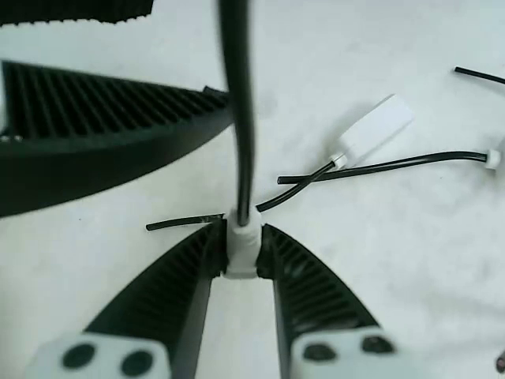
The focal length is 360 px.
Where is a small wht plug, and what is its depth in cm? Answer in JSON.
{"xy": [242, 251], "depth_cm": 12.7}
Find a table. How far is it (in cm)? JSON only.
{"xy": [410, 260], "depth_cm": 20.8}
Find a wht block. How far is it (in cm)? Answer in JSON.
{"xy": [370, 125], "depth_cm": 23.3}
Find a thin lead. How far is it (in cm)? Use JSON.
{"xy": [304, 181], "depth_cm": 23.1}
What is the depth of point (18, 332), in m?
0.227
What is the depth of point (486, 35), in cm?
27.8
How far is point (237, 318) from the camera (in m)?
0.209
